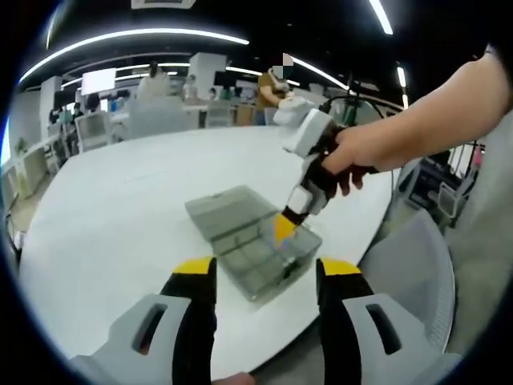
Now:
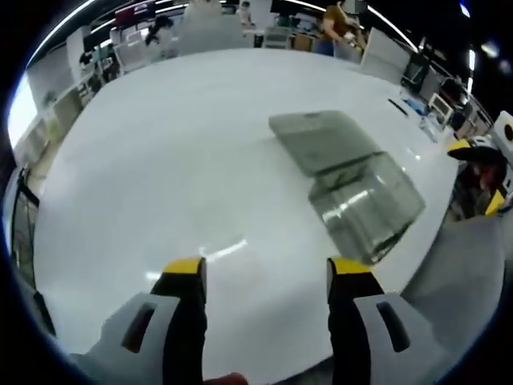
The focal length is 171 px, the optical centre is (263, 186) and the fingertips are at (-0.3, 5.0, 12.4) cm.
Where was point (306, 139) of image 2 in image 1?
[212, 215]
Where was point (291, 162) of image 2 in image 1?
[199, 235]
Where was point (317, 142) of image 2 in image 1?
[219, 216]
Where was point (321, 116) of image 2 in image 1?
[226, 195]
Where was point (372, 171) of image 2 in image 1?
[269, 228]
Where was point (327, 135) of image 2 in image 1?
[229, 209]
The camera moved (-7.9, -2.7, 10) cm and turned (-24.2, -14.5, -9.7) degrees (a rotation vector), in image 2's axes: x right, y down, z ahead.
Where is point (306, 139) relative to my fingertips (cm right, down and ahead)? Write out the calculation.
Same point in image 1: (212, 215)
Lens distortion: too large to triangulate
Depth ≈ 23.9 cm
Right of the camera ≈ 6.3 cm
Down from the camera ≈ -6.8 cm
From the fingertips = (right, down, depth) - fingertips = (6.3, -6.8, 23.9) - (-0.3, 5.0, 12.4) = (6.6, -11.8, 11.5) cm
Between the fingers? no
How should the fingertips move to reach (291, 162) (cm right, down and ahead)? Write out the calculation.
Same point in image 1: (199, 235)
Lens distortion: too large to triangulate
Depth ≈ 25.1 cm
Right of the camera = (x - centre x) × depth / focal length = (291 - 263) × 25.1 / 171 = 4.1 cm
Down from the camera = (y - centre y) × depth / focal length = (162 - 186) × 25.1 / 171 = -3.5 cm
From the fingertips = (right, down, depth) - fingertips = (4.1, -3.5, 25.1) - (-0.3, 5.0, 12.4) = (4.4, -8.5, 12.7) cm
Between the fingers? no
